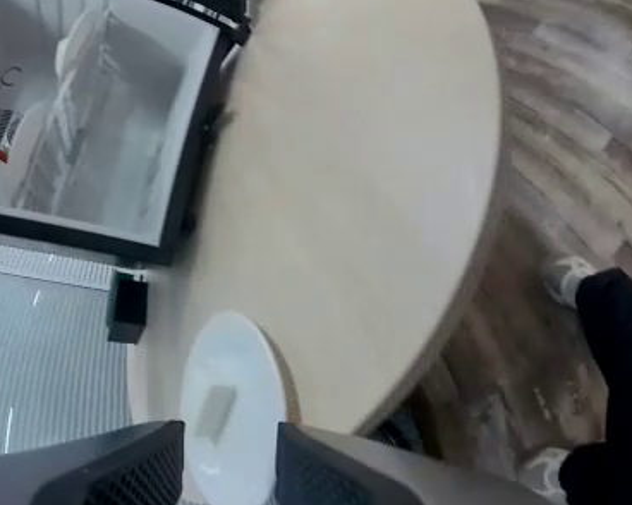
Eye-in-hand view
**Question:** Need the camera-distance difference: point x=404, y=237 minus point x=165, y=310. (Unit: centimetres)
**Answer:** -23.2

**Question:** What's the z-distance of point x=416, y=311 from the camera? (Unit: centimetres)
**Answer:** 11.0

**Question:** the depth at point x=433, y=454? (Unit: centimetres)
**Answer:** 63.9

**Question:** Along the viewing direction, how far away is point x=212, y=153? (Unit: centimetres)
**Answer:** 35.1

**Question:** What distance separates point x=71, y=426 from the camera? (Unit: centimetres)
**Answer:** 42.2

